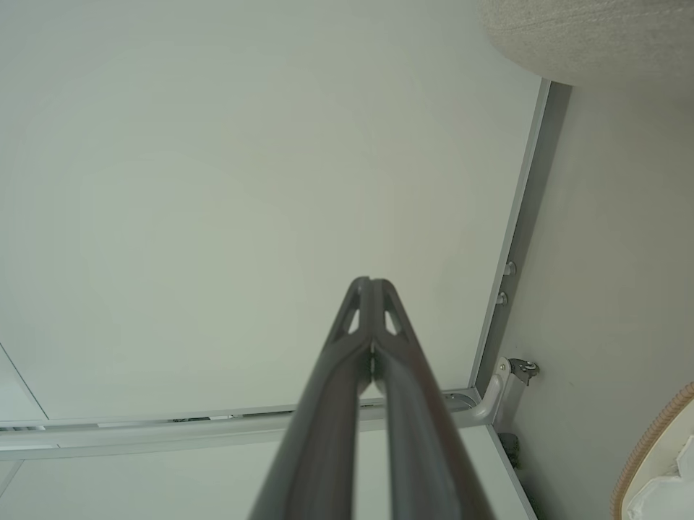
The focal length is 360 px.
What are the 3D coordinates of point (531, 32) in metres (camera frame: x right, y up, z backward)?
(0.153, 0.190, -0.298)

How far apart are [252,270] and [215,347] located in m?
0.245

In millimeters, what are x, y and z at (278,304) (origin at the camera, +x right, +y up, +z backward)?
(-160, -104, -844)

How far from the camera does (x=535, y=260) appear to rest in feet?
2.782

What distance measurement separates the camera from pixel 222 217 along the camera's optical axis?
730 millimetres

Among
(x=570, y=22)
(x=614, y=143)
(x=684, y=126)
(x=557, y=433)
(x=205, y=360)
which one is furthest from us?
(x=205, y=360)

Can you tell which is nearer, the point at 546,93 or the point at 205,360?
the point at 546,93

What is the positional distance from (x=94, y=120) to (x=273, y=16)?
34.7 cm

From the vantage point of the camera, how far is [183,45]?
593 millimetres

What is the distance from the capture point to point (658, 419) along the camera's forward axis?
0.350 m

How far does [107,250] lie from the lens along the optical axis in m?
0.733

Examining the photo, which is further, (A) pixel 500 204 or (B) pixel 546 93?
(A) pixel 500 204

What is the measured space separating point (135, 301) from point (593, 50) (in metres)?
0.877

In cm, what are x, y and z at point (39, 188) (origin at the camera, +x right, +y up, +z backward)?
(-56.0, 13.1, -66.1)

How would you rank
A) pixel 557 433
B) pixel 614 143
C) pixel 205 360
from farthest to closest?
pixel 205 360
pixel 557 433
pixel 614 143

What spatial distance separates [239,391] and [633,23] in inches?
40.30

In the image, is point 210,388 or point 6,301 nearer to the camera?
point 6,301

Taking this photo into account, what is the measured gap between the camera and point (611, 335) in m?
0.608

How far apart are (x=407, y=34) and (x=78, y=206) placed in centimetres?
67.1

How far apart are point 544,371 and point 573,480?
23.7 centimetres

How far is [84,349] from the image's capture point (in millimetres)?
843

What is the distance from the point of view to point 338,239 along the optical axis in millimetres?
782

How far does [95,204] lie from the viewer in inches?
27.08
